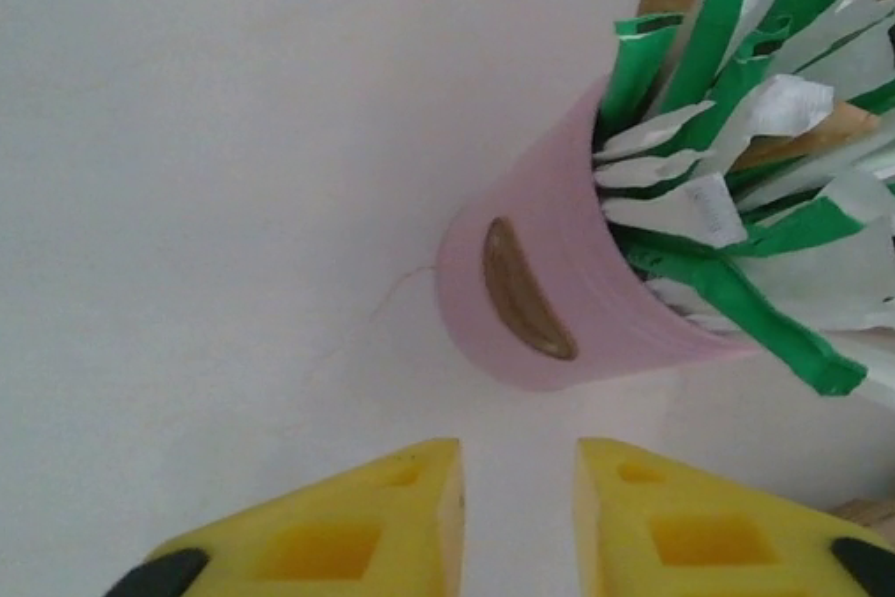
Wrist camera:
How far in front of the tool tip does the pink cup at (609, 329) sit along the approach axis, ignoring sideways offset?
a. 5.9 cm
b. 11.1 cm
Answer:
b
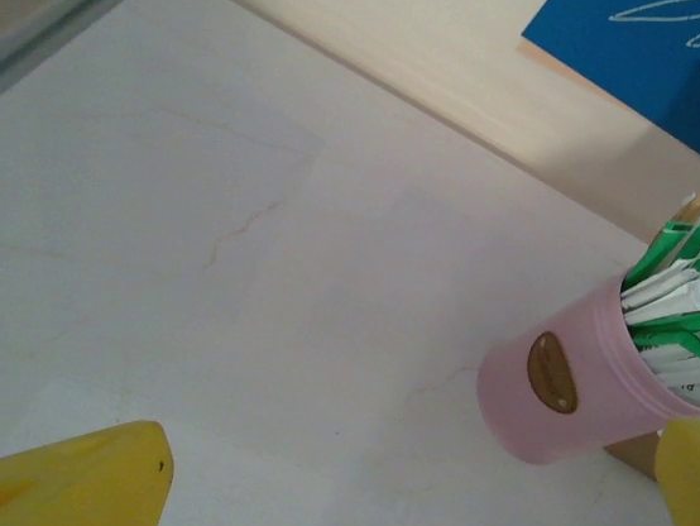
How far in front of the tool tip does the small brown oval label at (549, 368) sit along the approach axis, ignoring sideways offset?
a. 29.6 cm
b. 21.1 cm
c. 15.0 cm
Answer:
b
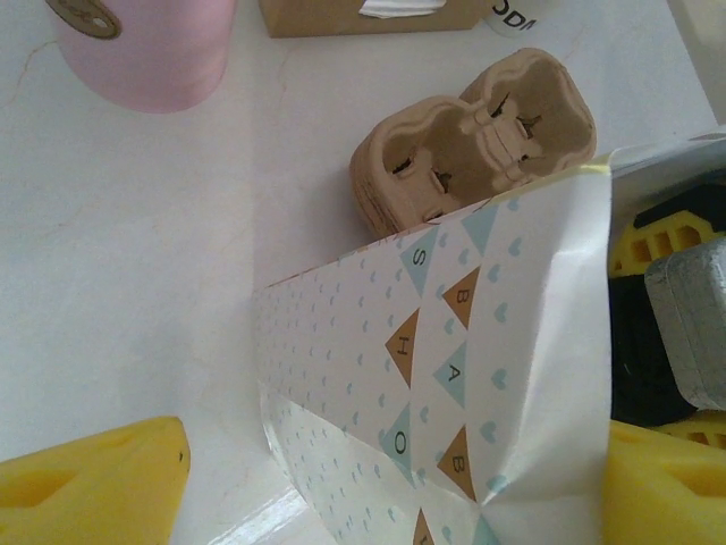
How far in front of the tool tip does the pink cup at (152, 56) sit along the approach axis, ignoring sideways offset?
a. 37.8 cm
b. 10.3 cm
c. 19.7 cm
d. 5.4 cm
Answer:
c
